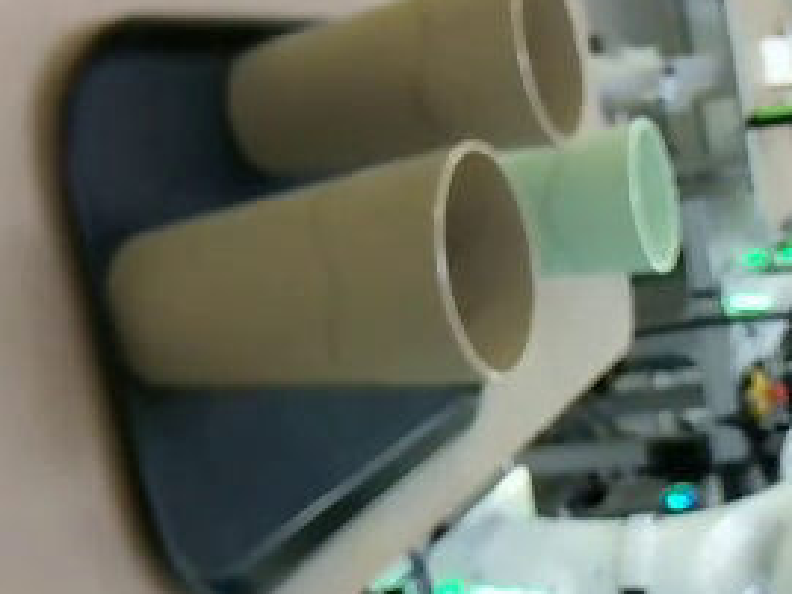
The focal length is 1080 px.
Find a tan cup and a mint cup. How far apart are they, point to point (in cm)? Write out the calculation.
Tan cup: at (471, 60), depth ≈ 43.7 cm
Mint cup: at (595, 193), depth ≈ 56.5 cm
Gap across the image ≈ 7.4 cm
Depth gap = 56.5 − 43.7 = 12.8 cm
Straight-line distance = √(gap across the image² + depth gap²) = √(7.4² + 12.8²) = 14.8 cm
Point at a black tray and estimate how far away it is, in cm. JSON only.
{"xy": [246, 474], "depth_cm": 49.5}
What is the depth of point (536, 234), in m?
0.591
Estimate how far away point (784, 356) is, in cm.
242.0
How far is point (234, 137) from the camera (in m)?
0.509
